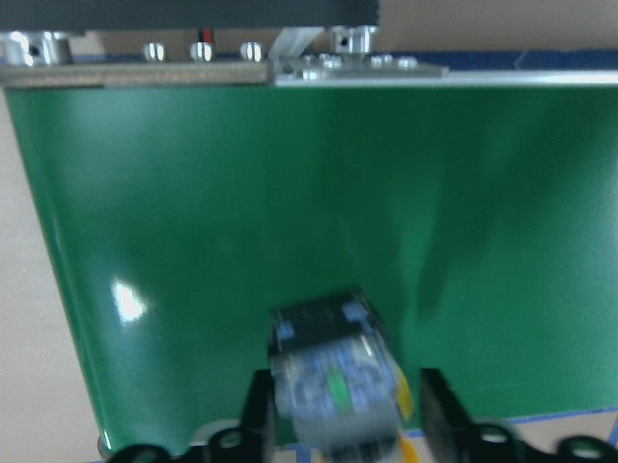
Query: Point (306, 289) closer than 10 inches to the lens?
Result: Yep.
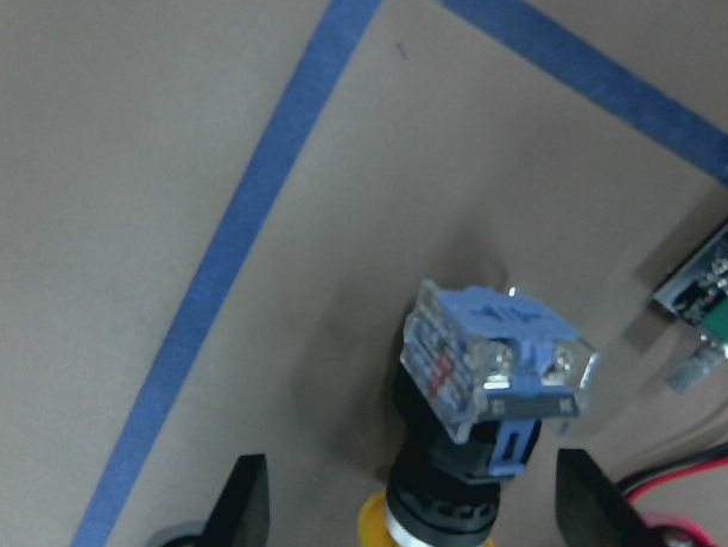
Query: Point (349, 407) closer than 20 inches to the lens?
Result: Yep.
